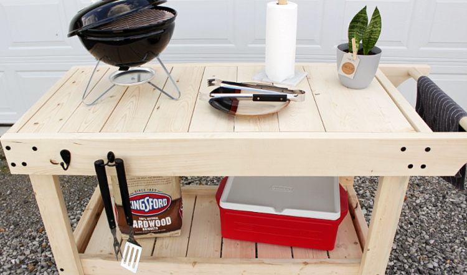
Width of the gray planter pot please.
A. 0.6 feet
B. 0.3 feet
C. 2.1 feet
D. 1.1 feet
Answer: A
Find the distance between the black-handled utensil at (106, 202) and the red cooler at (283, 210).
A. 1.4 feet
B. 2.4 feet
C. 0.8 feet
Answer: B
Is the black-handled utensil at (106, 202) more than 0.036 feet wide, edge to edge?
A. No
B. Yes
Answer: B
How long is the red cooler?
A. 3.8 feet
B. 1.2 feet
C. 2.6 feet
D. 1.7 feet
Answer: D
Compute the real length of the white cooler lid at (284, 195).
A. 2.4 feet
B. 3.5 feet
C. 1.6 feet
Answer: C
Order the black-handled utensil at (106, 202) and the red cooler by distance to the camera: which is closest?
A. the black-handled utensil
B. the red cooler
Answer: A
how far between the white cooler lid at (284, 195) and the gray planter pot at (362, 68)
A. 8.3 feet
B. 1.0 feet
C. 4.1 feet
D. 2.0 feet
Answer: D
